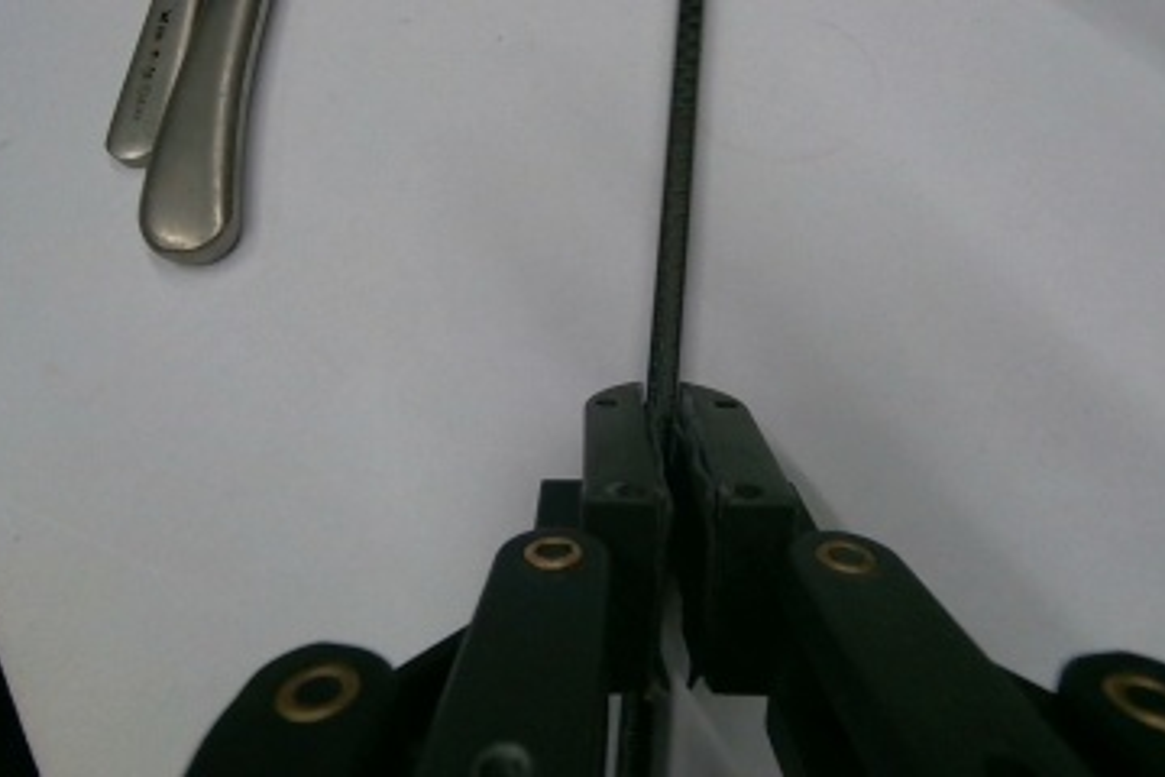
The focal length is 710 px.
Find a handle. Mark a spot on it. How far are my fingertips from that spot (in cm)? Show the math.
Where the fingertips would meet: pixel (644, 429), depth ≈ 11.2 cm
Handle: pixel (192, 195), depth ≈ 13.4 cm
Forward = object depth - fingertip depth = 13.4 - 11.2 = 2.2 cm
Right of the fingertips ≈ -8.4 cm
Down from the fingertips ≈ -4.3 cm
Distance = √(forward² + right² + down²) = √(2.2² + (-8.4)² + (-4.3)²) = 9.7 cm
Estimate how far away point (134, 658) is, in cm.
10.5
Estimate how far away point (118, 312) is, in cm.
13.0
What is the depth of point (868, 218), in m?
0.125
